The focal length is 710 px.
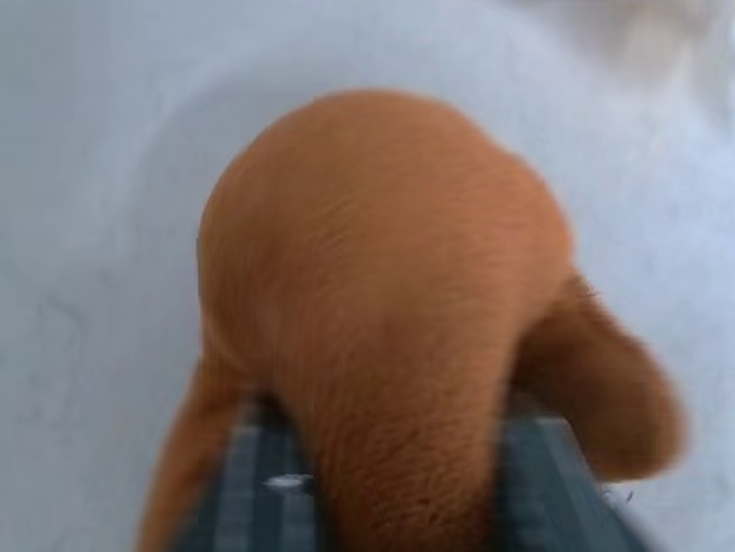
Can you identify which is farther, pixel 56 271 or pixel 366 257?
pixel 56 271

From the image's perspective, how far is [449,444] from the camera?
0.066 m

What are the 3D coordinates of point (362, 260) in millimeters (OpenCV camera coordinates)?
(-1, -1, 76)

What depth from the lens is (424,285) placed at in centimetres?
7.4

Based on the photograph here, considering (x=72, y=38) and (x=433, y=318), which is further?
(x=72, y=38)

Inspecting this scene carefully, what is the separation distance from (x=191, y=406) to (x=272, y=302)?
0.024 meters

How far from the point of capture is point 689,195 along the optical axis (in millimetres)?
160

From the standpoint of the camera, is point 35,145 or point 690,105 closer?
point 35,145

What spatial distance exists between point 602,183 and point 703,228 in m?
0.024

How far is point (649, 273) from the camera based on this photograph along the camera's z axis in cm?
15.0

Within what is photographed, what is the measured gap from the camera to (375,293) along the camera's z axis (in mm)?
73

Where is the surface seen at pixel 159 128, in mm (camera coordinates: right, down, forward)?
(-38, -27, 129)

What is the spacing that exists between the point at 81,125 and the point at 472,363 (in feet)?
0.293

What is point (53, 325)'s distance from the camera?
0.368 feet

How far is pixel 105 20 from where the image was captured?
0.135 meters

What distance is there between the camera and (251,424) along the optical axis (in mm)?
74

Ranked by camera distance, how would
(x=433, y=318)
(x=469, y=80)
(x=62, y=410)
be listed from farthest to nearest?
(x=469, y=80) > (x=62, y=410) > (x=433, y=318)

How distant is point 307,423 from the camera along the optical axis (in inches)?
2.75

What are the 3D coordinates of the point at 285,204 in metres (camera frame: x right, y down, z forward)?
(-0.010, -0.008, 0.084)

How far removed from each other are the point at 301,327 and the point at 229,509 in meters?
0.020

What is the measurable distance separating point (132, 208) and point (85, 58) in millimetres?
32

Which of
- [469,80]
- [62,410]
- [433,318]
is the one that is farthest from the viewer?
[469,80]

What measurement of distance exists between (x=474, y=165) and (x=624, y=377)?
0.036 m
